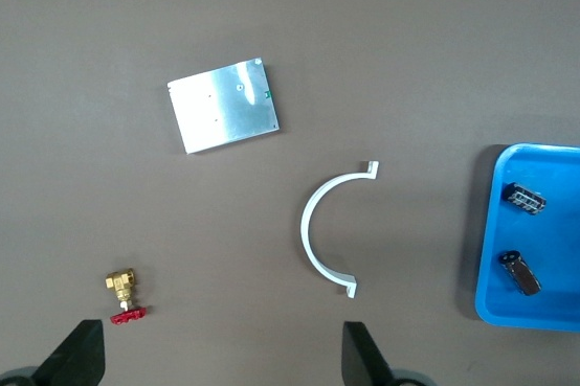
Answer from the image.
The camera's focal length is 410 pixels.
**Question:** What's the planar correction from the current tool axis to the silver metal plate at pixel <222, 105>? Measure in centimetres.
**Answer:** The sideways and vertical offset from the gripper's axis to the silver metal plate at pixel <222, 105> is 2.5 centimetres left and 14.3 centimetres up.

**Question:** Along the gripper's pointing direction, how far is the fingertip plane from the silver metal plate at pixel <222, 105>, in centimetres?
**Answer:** Depth-wise, along the approach, the silver metal plate at pixel <222, 105> lies in front of the fingers by 39.6 centimetres.

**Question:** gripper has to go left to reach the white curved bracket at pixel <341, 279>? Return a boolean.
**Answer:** false

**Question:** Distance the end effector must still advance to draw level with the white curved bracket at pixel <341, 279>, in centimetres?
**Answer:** Along the gripper's pointing direction, the white curved bracket at pixel <341, 279> lies ahead of the fingertips by 41.1 centimetres.

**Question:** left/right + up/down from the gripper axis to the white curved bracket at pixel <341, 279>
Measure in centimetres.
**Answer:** Aligning the claw with the white curved bracket at pixel <341, 279> in the tool frame takes 14.4 centimetres right and 10.3 centimetres down.

